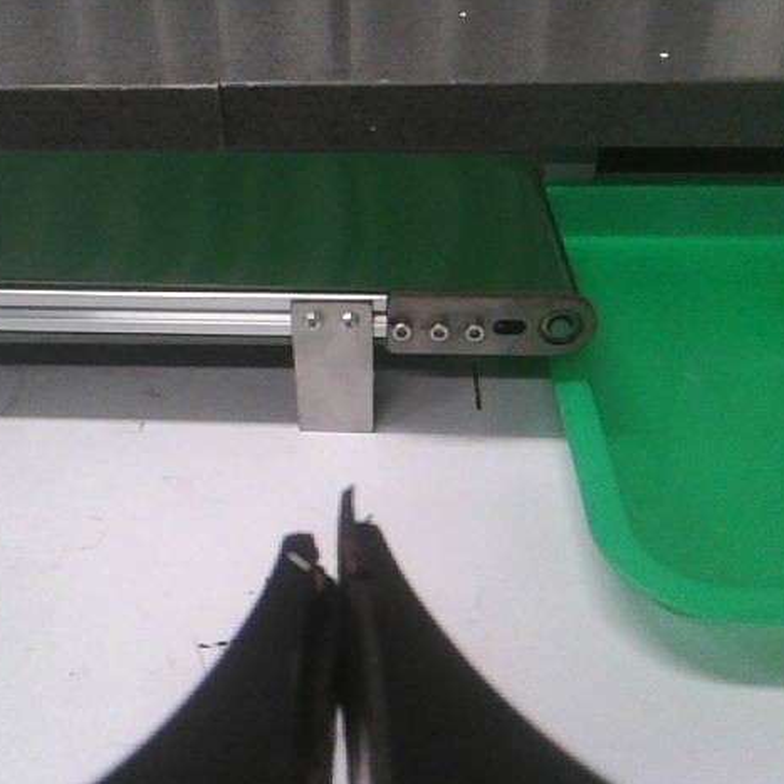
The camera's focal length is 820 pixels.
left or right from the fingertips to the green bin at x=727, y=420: right
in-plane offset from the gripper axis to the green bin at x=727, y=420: right: 18 centimetres / down: 8 centimetres
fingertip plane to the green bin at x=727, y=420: 24 centimetres
